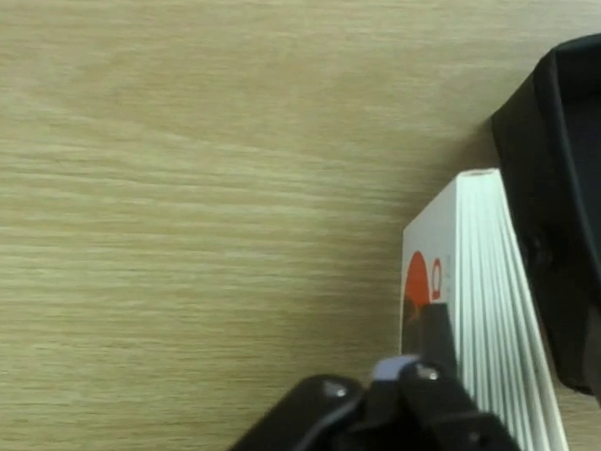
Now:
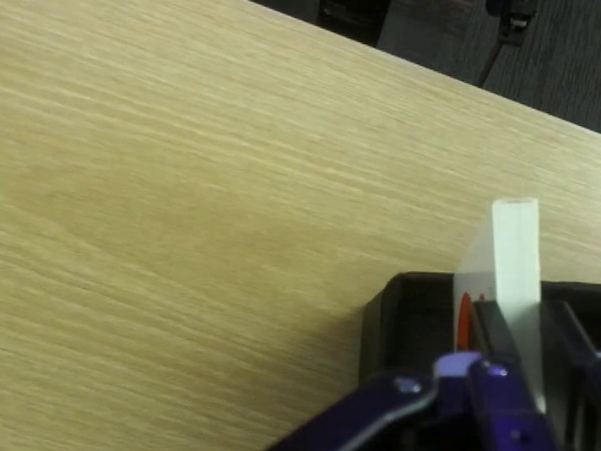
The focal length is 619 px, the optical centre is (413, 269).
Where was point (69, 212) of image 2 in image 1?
[141, 106]
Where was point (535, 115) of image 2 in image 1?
out of view
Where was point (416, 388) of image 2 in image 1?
on the gripper
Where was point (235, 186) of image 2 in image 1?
[305, 27]
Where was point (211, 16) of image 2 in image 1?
out of view
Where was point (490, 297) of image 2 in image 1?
moved
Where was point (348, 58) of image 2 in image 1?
out of view
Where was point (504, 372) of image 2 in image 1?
on the gripper
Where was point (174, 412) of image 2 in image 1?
[330, 286]
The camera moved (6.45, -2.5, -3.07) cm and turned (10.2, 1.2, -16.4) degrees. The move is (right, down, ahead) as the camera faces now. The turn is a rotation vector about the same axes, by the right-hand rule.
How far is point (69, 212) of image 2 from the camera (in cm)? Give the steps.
In image 1: (141, 106)
Lens distortion: small
With the camera's turn undone = (141, 106) rotated by (-10.2, -1.2, 16.4) degrees = (177, 149)
Disparity in x = 177 - 69 = 108 px
Pixels from centre = 177 - 413 = -236 px
Depth = (focal length * move right - pixels from centre * move ahead) / disparity = (619 * 6.45 - (-236) * (-3.07)) / 108 = (3992.55 - 724.52) / 108 = 3268.03 / 108 = 30.3 cm
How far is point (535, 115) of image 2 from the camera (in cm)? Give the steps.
In image 1: out of view, so can't triangulate
Estimated depth ≈ 38.2 cm
